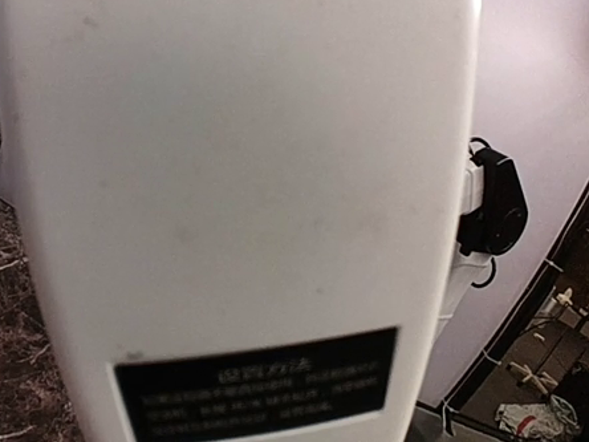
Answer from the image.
**please estimate depth for the spot at pixel (x=576, y=114)**
0.677 m

**What's the camera-distance offset of the spot at pixel (x=529, y=166) beyond the spot at pixel (x=358, y=303)?**
0.651 m

**Distance of the spot at pixel (x=479, y=406) relative to the spot at pixel (x=576, y=114)?**
2.658 m

**For the spot at pixel (x=29, y=133) and the spot at pixel (x=569, y=100), which is farther from the camera?**
the spot at pixel (x=569, y=100)

